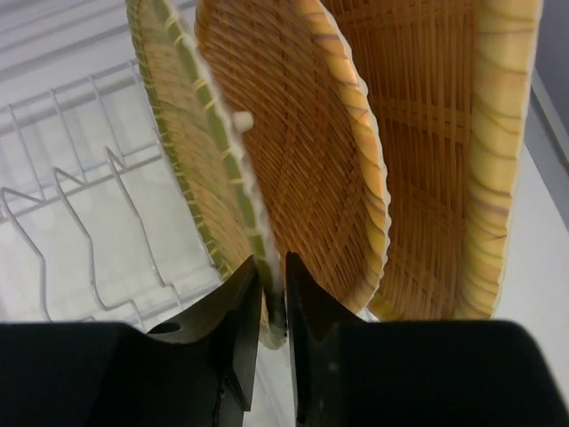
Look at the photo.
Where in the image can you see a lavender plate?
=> I don't see the lavender plate anywhere in the frame.
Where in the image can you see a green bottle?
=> I can't answer that: there isn't a green bottle in the photo.
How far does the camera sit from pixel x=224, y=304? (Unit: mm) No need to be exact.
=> 92 mm
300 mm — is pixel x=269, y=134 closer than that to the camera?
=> Yep
